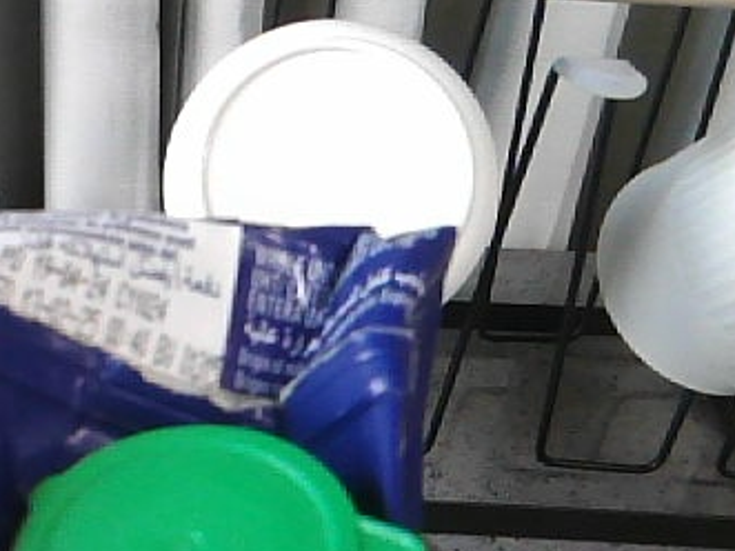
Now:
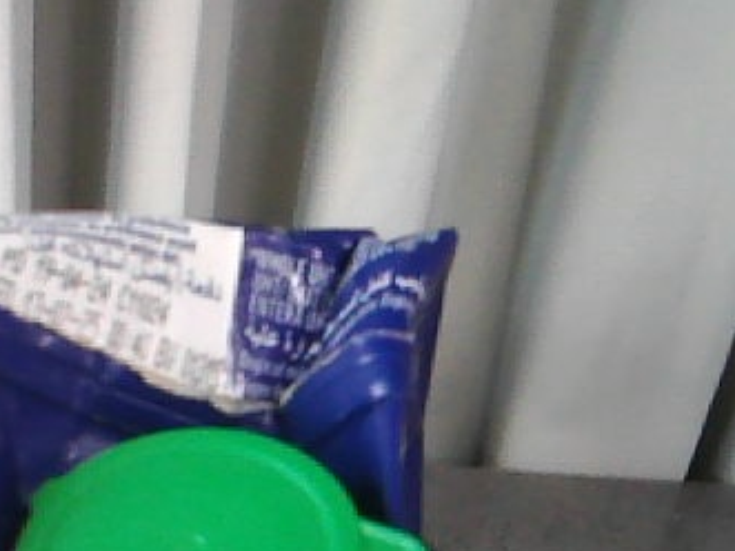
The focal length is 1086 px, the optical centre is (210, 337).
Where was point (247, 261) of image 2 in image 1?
moved
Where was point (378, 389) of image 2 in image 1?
moved
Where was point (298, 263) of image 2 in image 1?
moved
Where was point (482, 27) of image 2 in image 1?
out of view
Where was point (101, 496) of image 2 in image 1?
moved
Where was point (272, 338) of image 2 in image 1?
moved
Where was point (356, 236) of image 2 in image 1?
on the gripper
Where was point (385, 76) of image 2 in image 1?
out of view
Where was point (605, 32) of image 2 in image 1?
out of view
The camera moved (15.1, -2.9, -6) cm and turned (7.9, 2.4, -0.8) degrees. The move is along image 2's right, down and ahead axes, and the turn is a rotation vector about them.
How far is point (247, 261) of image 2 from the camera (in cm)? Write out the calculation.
Match in image 1: it moved, so can't triangulate
Depth ≈ 10.4 cm
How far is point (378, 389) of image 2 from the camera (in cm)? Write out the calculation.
Match in image 1: it moved, so can't triangulate
Depth ≈ 9.6 cm
